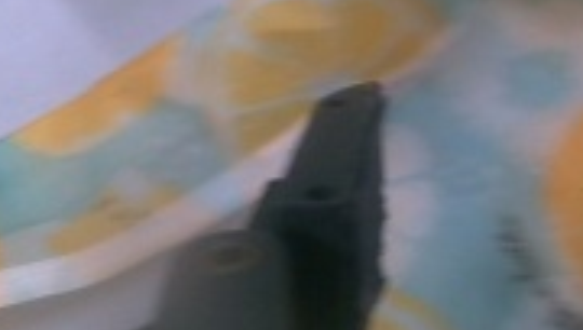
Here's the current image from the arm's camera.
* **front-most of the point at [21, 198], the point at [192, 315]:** the point at [192, 315]
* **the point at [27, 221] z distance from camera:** 0.15 m
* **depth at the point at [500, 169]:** 0.14 m
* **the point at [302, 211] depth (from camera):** 0.07 m
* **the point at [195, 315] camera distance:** 0.07 m
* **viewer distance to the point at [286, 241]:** 0.08 m
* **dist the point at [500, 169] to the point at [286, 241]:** 0.08 m
